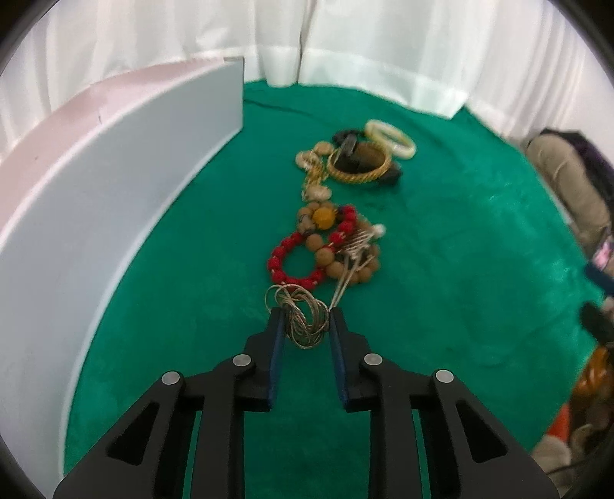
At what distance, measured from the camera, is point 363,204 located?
20.9cm

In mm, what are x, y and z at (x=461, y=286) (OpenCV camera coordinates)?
(132, 28, 167)

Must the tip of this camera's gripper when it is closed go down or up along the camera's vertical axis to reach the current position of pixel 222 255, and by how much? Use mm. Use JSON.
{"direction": "up", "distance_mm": 33}

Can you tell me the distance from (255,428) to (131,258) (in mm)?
146

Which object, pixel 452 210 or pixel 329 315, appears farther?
pixel 452 210

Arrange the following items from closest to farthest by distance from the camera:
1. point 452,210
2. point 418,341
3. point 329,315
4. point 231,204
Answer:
1. point 329,315
2. point 418,341
3. point 231,204
4. point 452,210

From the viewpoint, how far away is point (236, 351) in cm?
12.3

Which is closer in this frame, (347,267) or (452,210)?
(347,267)

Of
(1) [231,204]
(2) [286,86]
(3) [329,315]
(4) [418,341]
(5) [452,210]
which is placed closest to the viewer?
(3) [329,315]

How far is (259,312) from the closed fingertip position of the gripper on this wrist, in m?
0.029

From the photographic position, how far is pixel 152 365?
10.8 cm

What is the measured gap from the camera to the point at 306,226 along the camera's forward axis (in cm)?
16.8

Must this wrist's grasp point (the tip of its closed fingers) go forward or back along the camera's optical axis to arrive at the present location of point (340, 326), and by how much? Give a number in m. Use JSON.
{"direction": "back", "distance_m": 0.030}

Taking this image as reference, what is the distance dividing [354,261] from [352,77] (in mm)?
494

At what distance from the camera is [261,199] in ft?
0.650

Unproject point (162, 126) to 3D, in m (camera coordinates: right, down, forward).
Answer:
(-0.106, -0.094, 0.134)

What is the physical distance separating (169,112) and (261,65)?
1.223ft

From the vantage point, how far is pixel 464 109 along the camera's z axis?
1.769 ft

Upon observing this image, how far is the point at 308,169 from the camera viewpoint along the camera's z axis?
0.737ft

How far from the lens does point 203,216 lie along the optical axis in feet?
0.588

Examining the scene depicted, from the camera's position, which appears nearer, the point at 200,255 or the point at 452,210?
the point at 200,255

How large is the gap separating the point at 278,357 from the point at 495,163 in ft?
1.764

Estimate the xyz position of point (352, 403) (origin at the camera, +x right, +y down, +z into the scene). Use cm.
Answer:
(1.5, 4.9, 6.5)

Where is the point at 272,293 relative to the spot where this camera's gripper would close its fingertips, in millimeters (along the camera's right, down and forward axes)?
(-21, -9, 18)

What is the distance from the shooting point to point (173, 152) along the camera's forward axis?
0.161 m

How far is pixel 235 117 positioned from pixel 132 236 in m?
0.188
